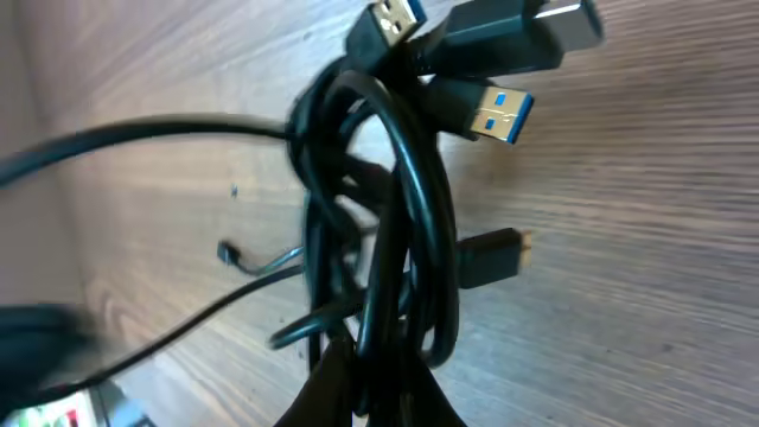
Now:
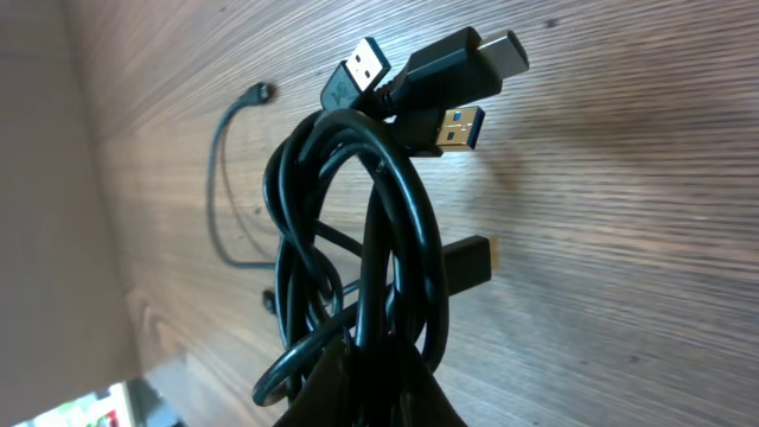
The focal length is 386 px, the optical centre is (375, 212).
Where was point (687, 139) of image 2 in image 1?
[748, 102]
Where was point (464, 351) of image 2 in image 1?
[471, 342]
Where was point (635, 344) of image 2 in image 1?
[669, 332]
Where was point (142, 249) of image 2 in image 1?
[104, 237]
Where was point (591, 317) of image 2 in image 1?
[619, 303]
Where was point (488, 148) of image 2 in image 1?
hidden
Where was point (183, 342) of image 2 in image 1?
[148, 335]
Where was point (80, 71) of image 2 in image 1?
[26, 39]
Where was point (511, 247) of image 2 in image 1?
[530, 227]
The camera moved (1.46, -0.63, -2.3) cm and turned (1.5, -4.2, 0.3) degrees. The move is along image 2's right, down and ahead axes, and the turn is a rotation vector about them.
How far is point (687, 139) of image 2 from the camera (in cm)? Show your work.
Match in image 1: (748, 102)
Lens distortion: small
With the camera's turn undone = (748, 102) rotated by (-1.5, 4.2, -0.3) degrees = (803, 103)
Shift in x = 803 - 687 = 116 px
Pixels from centre = 803 - 375 = 428 px
Depth = (focal length * move right - pixels from centre * move ahead) / shift = (386 * 1.46 - 428 * (-2.3)) / 116 = (563.56 - (-984.4)) / 116 = 1547.96 / 116 = 13.3 cm
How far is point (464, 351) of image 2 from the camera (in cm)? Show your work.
Match in image 1: (471, 342)
Lens distortion: small
With the camera's turn undone = (471, 342) rotated by (-1.5, 4.2, -0.3) degrees = (503, 356)
Shift in x = 503 - 464 = 39 px
Pixels from centre = 503 - 375 = 128 px
Depth = (focal length * move right - pixels from centre * move ahead) / shift = (386 * 1.46 - 128 * (-2.3)) / 39 = (563.56 - (-294.4)) / 39 = 857.96 / 39 = 22.0 cm
